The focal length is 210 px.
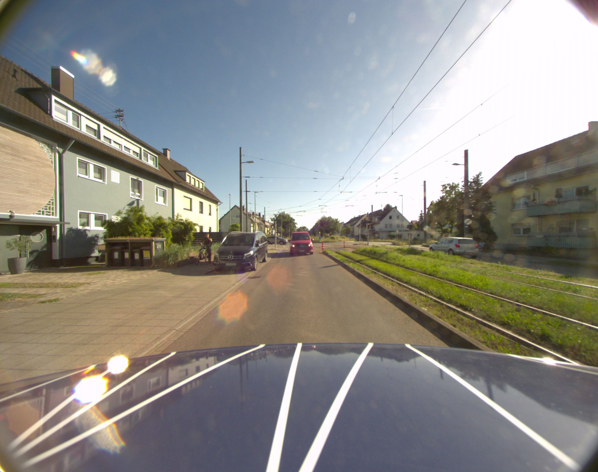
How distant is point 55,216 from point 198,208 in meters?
14.5

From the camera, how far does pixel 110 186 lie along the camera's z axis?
43.7 feet

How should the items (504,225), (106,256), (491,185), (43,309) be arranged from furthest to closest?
(491,185) > (504,225) > (106,256) > (43,309)

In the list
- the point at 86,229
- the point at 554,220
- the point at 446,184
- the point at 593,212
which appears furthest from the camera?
the point at 446,184

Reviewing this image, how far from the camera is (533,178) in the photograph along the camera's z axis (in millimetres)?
20849

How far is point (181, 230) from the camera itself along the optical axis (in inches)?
706

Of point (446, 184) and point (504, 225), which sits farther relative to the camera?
point (446, 184)

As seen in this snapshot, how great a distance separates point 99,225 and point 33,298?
8.76 m

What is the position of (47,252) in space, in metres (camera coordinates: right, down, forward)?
(-12.23, 0.69, 10.18)

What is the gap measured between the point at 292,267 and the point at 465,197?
65.7 feet

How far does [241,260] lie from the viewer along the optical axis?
362 inches

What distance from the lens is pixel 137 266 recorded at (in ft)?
35.1

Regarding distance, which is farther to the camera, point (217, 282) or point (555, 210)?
point (555, 210)

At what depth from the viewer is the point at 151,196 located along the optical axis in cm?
1702

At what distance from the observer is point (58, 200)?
10.4m

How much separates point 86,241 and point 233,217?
59.8 meters

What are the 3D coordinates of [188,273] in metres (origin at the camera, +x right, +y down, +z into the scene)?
(-5.11, 1.60, 9.62)

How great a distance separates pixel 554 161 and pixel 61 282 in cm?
3470

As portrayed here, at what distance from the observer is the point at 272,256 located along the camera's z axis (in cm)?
1778

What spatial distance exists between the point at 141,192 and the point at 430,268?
19.6m

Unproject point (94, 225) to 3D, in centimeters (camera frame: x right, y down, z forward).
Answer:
(-1218, -74, 1243)

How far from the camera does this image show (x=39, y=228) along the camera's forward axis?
9.67 meters

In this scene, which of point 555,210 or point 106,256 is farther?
point 555,210
